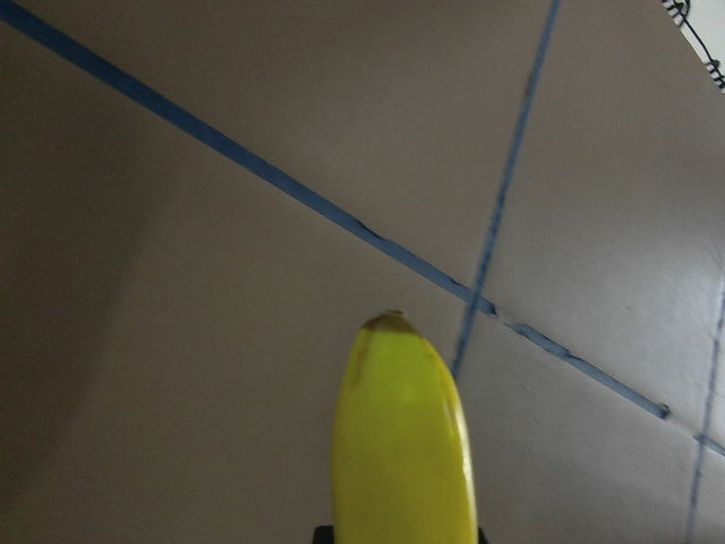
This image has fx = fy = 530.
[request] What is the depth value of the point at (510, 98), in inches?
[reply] 16.4
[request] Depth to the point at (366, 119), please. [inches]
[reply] 13.3
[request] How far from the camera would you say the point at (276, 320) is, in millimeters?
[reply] 302
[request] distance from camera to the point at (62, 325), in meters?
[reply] 0.242
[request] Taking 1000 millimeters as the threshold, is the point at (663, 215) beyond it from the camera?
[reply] No
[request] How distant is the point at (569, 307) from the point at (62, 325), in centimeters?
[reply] 38.2
